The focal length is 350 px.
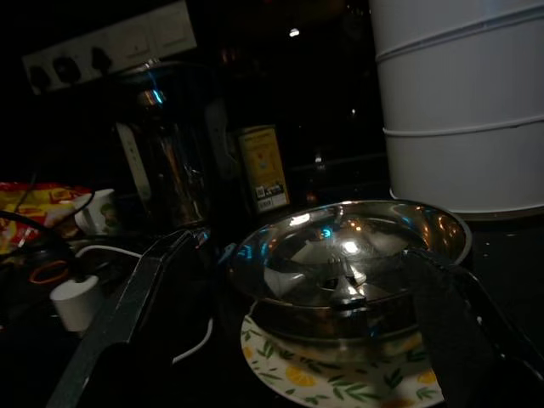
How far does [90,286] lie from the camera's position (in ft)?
0.906

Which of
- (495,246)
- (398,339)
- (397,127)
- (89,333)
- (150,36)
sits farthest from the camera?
(150,36)

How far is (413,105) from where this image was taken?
411 millimetres

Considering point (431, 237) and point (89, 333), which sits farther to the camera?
point (431, 237)

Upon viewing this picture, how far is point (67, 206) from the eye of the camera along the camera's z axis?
64.6cm

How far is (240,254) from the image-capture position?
0.863 ft

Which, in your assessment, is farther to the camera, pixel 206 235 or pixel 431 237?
pixel 206 235

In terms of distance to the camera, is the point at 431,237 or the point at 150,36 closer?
the point at 431,237

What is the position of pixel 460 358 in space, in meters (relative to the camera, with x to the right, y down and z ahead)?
(0.041, 0.035, 0.075)

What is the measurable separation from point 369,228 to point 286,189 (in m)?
0.323

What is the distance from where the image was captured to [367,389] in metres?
0.205

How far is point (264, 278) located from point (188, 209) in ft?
0.830

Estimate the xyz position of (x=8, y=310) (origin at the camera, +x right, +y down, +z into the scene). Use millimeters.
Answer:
(-315, 133, 405)

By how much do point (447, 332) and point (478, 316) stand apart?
11mm

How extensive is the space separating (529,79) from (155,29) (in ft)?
1.941

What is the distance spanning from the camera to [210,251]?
1.467 feet

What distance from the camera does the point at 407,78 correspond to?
1.335ft

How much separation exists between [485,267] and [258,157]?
1.210 feet

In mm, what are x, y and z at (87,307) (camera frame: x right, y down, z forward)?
(-149, 86, 273)

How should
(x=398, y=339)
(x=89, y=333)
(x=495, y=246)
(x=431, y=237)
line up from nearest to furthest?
(x=89, y=333)
(x=398, y=339)
(x=431, y=237)
(x=495, y=246)

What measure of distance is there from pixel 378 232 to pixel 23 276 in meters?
0.470

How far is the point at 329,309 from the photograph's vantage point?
176 mm

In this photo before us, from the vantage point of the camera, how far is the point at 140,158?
0.468 m
